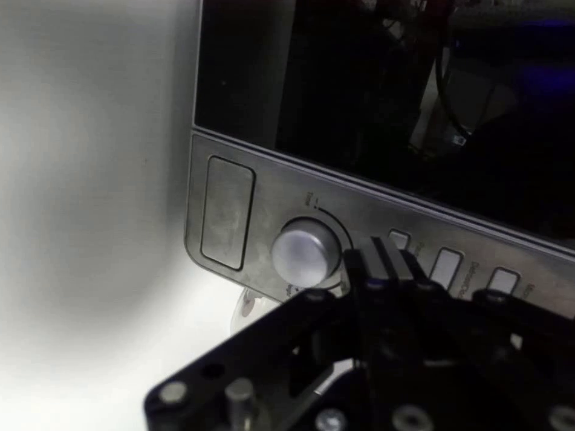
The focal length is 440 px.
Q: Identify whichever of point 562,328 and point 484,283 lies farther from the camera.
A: point 484,283
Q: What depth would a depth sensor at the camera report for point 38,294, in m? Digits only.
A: 0.188
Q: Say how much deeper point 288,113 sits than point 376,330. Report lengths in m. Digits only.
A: 0.092
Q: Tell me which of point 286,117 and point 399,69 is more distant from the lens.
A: point 286,117
